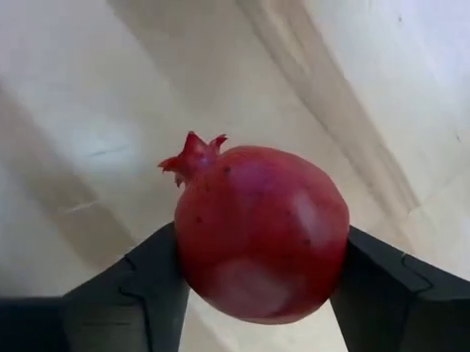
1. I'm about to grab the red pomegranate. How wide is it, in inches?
1.7
